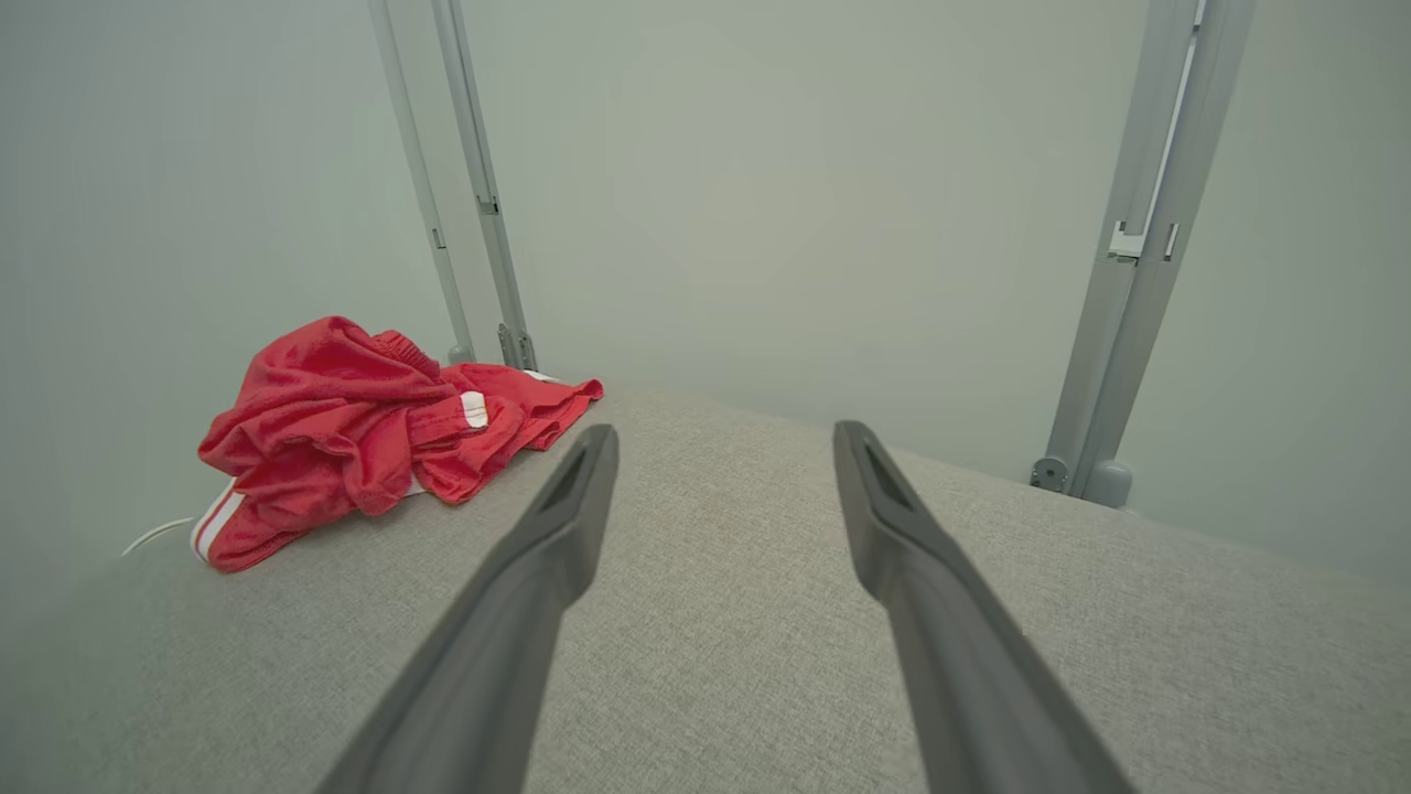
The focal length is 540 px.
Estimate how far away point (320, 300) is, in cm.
83.6
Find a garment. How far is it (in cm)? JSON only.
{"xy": [363, 429], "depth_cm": 37.5}
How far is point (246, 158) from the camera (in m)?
0.71
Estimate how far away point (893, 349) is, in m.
0.69
